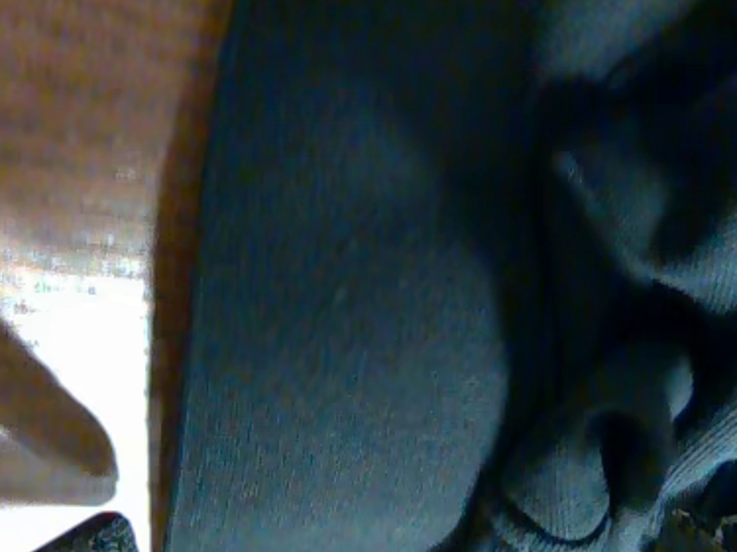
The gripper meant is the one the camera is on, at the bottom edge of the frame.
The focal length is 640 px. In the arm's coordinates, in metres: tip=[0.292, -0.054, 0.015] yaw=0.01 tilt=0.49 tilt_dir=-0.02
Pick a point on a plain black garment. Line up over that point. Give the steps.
Plain black garment: at (606, 289)
Where the gripper would land: (351, 481)
Offset right in the picture: about 0.041 m
Offset up in the picture: about 0.031 m
Picture right, in the arm's axes = (cos(yaw), sin(yaw)) = (cos(0.01), sin(0.01)) = (1.000, 0.010)
Picture up, in the arm's axes = (-sin(yaw), cos(yaw)) = (-0.010, 1.000)
Move = offset right * picture right + offset up * picture up = 0.041 * (1.000, 0.010) + 0.031 * (-0.010, 1.000) = (0.041, 0.031) m
Goal = tip + move = (0.292, -0.054) + (0.041, 0.031) = (0.333, -0.023) m
Length of the move = sqrt(0.041^2 + 0.031^2) = 0.051 m
Lined up already (within 0.02 m)? 0.051 >= 0.02, so no
